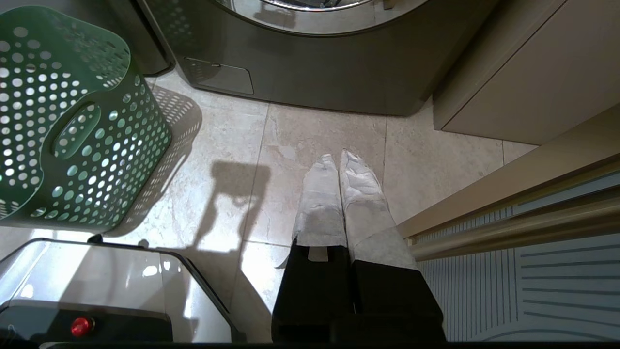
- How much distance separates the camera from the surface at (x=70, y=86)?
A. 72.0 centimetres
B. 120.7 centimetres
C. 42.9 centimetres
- A.
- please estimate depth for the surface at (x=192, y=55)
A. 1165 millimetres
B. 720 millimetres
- B.
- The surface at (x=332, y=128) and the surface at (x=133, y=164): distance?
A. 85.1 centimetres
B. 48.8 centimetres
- B.
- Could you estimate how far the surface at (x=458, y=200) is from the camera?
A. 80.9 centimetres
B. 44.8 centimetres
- B.
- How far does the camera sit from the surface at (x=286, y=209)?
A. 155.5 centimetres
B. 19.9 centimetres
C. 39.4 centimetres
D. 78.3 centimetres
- D.
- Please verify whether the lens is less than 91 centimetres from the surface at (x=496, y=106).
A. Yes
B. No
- A.
